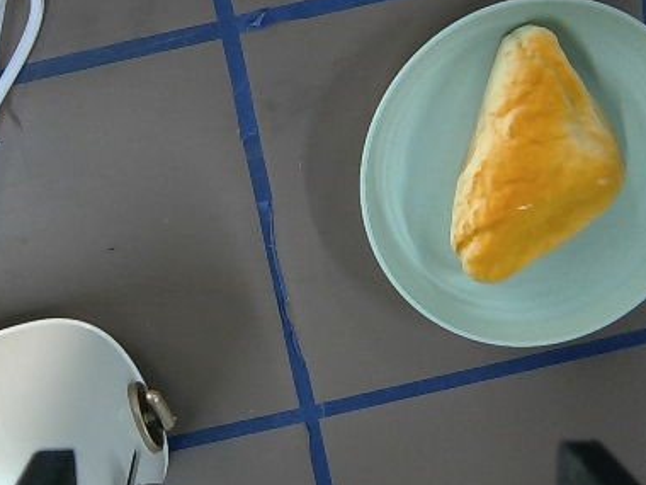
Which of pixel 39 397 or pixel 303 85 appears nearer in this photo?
pixel 39 397

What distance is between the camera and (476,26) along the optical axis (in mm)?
433

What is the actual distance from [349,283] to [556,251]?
12.3cm

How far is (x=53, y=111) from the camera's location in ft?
1.402

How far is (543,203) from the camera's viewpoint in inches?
16.99

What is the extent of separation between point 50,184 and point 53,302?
0.071m

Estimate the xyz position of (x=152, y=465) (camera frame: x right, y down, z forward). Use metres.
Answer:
(-0.092, 0.119, 0.428)

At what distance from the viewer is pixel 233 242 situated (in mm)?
463

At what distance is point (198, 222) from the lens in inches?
17.99

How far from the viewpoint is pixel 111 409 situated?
15.78 inches

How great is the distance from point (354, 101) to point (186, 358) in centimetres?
18.4

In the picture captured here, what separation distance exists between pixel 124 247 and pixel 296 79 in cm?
13.9

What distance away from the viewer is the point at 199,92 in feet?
1.430

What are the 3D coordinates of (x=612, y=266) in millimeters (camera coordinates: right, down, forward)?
(171, 13, 487)

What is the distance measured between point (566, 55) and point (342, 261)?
0.567 ft

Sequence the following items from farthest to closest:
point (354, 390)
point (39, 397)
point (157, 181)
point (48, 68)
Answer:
point (354, 390) → point (157, 181) → point (48, 68) → point (39, 397)

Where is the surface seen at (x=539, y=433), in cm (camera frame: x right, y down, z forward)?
(13.6, 12.0, 52.6)

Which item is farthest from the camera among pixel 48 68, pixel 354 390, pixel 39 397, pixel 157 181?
pixel 354 390

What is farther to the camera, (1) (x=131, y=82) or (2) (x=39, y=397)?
(1) (x=131, y=82)

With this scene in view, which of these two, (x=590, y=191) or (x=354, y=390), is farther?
(x=354, y=390)

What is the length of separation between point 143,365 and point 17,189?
0.423 ft

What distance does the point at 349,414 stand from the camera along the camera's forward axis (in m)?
0.505

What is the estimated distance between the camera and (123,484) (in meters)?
0.371
